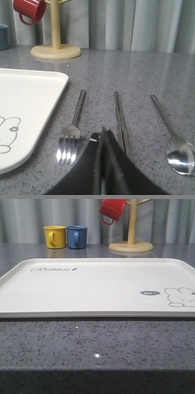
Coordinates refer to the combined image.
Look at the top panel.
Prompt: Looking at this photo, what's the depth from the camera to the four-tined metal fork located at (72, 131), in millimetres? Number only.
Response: 243

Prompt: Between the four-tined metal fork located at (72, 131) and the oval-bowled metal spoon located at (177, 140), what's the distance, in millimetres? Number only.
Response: 131

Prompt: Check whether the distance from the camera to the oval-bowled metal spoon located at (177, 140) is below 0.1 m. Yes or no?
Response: no

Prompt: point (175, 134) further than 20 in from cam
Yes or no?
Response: no

